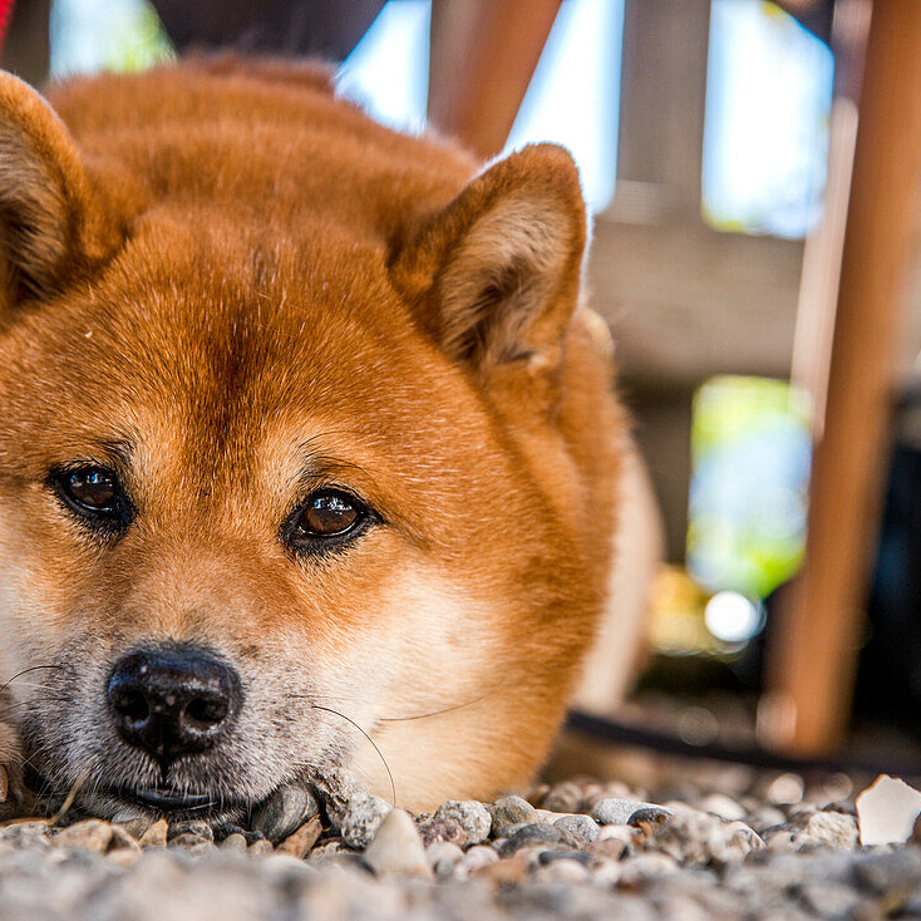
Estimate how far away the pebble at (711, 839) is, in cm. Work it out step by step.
Opposite edges: (646, 843), (763, 843)
True span ≈ 2.7 cm
Span in pixels = 763 - 646 = 117 px
Focal length ≈ 2130 px
Depth = focal length × true span / span in pixels = 2130 × 2.7 / 117 = 49.2 cm
